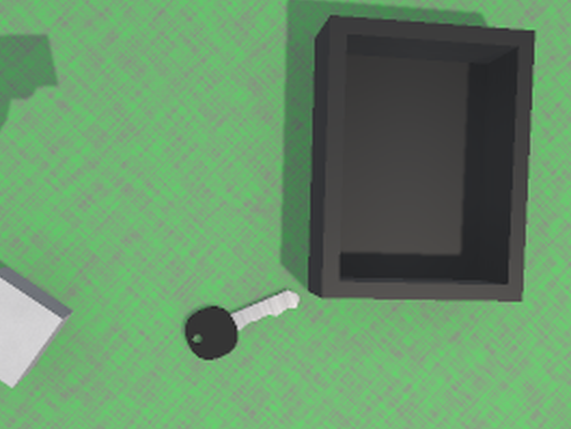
1. checking depth order, the tray at (419, 160) or the cube at (5, 326) nearer the camera? Use a full sentence.
Out of the tray at (419, 160) and the cube at (5, 326), closest to the camera is the cube.
2. The tray at (419, 160) from the cube at (5, 326), distance in cm? Use a full sentence.
Measured point to point, the tray at (419, 160) and the cube at (5, 326) are 18.9 centimetres apart.
3. The key at (229, 324) is how far from the camera in cm? Use a full sentence.
Relative to the camera, the key at (229, 324) sits at a depth of 35.6 centimetres.
4. How far off is the spot at (70, 315) from whoever took this picture in cm? Use a full sentence.
The distance between the lens and the spot at (70, 315) is 34.9 centimetres.
5. Give me the range from the camera to the spot at (52, 417). Use cm. Use a full sentence.
Along the camera's viewing axis, the spot at (52, 417) is 34.9 centimetres out.
